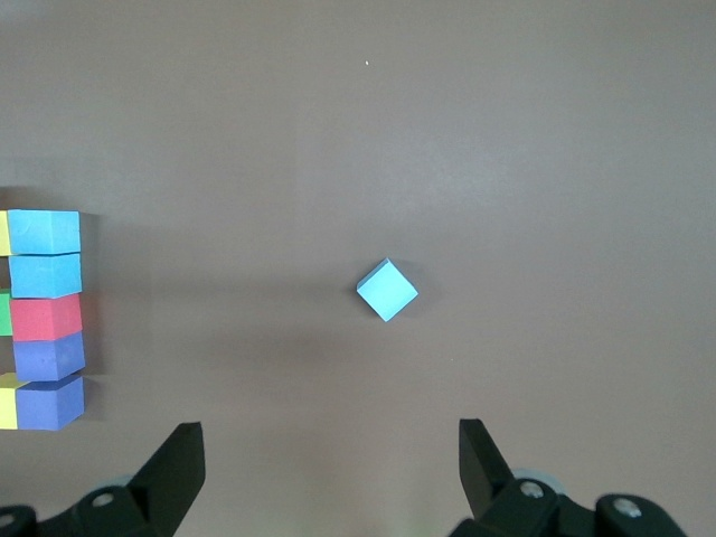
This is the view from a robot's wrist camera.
end effector to the blue block near [386, 290] axial ... 42.8 cm
gripper lateral delta to the blue block near [386, 290] ... 5.0 cm right
